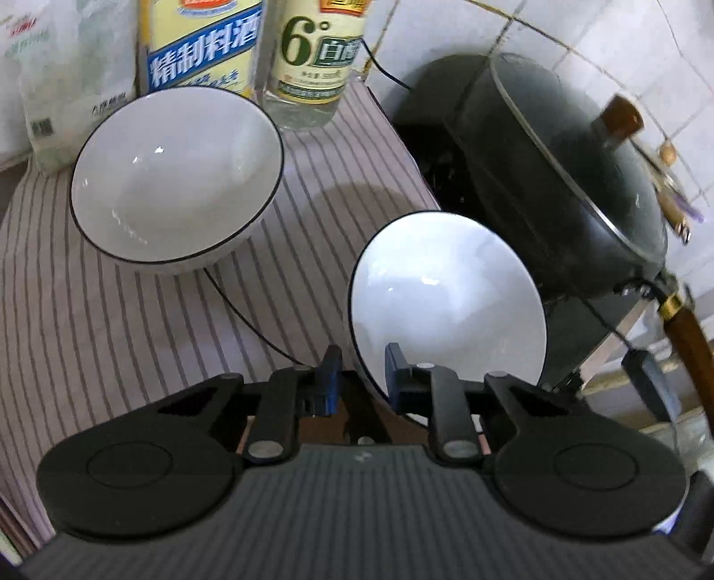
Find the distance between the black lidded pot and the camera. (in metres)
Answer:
~0.200 meters
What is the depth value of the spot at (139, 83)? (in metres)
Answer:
~0.158 meters
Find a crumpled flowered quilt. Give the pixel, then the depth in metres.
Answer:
No crumpled flowered quilt visible
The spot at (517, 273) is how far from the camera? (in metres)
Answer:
~0.186 meters
